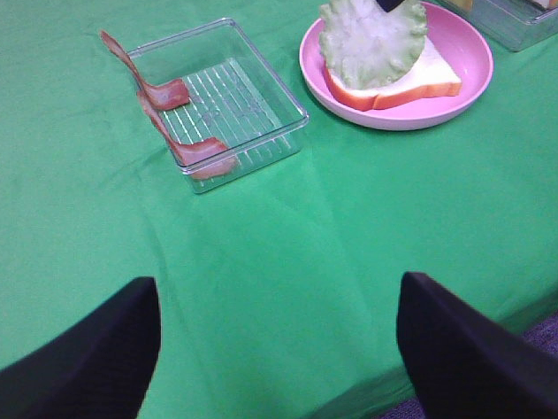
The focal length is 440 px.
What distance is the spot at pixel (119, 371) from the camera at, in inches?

About 3.7 in.

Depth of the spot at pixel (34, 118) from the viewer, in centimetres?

49.5 cm.

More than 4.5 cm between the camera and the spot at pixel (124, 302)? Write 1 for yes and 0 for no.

1

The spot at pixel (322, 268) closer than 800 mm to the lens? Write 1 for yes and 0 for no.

1

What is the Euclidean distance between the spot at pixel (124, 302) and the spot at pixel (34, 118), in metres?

approx 0.480 m

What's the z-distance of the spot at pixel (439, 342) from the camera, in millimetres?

About 97 mm from the camera.

